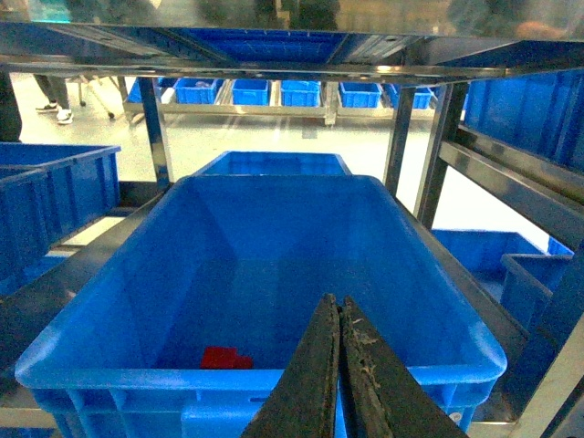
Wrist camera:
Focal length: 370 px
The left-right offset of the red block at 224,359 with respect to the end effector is 0.089 metres left.
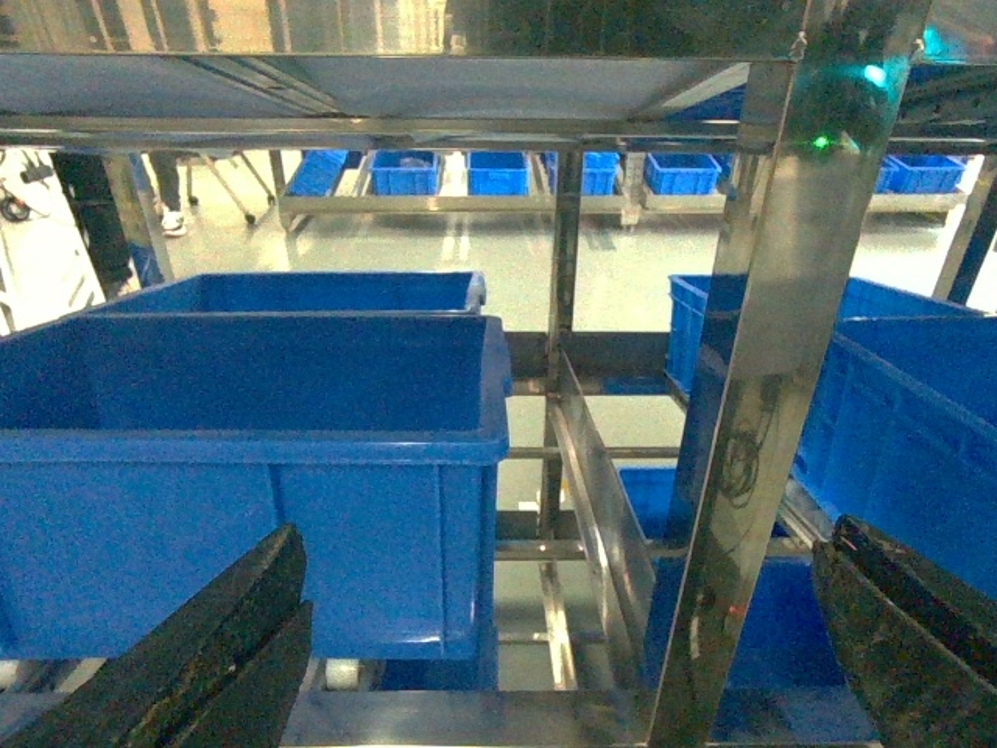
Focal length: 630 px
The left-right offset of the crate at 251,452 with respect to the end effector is 0.155 metres left.
